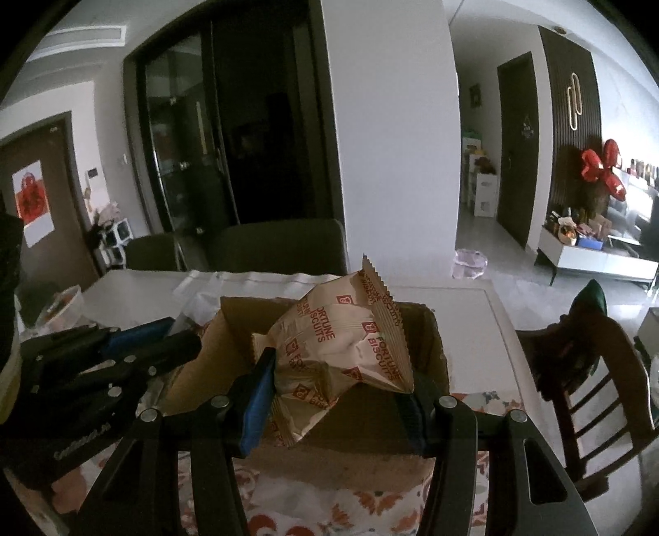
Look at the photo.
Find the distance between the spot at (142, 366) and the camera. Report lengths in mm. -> The spot at (142, 366) lies at roughly 92 mm from the camera.
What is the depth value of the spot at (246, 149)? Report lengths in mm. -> Measured from the camera, the spot at (246, 149) is 1333 mm away.
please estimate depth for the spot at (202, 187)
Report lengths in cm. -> The depth of the spot at (202, 187) is 148.0 cm.
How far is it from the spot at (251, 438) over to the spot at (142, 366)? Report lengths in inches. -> In the real scene, the spot at (251, 438) and the spot at (142, 366) are separated by 2.9 in, point to point.
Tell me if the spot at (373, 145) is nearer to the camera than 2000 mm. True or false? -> True.
